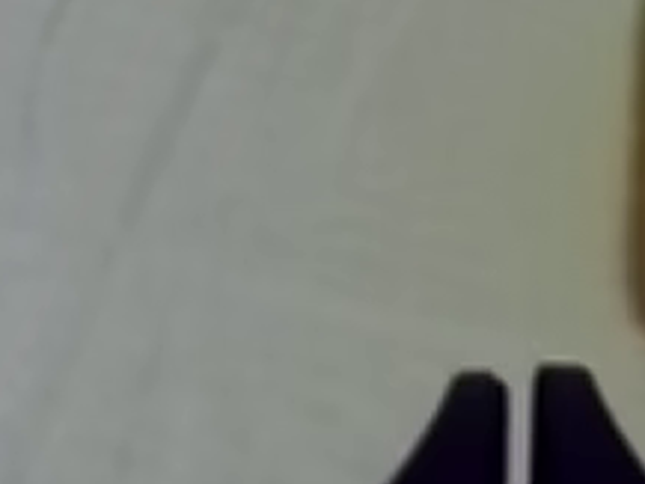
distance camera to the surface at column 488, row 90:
0.38 m.
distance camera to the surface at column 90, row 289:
0.32 m.
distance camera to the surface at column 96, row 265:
0.33 m.
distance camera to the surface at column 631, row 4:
0.42 m.
